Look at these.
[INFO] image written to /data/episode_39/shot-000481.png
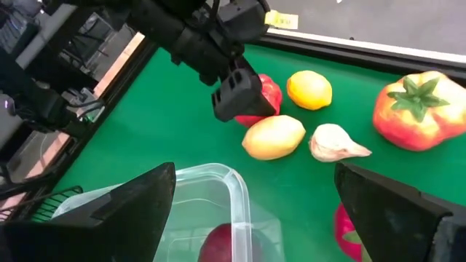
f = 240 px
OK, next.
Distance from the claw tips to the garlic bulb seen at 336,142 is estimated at 0.187 m.
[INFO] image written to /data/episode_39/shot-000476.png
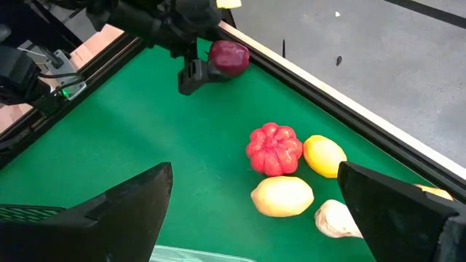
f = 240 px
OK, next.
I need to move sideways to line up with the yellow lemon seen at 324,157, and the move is 0.109 m right.
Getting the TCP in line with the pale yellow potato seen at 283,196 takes 0.049 m right and 0.129 m down.
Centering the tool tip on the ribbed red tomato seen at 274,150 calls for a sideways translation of 0.042 m right.
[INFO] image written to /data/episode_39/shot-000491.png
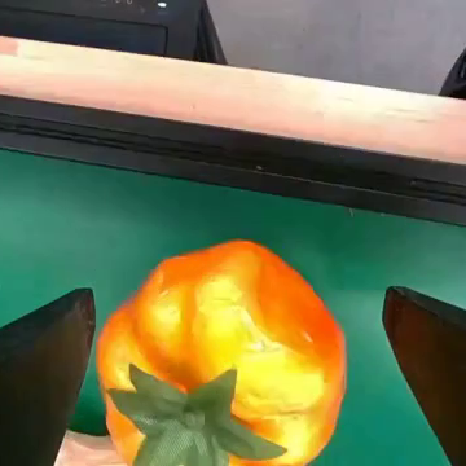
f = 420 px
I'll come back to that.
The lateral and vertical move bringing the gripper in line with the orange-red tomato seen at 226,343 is 0.005 m left and 0.012 m down.
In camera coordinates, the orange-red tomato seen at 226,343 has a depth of 0.114 m.
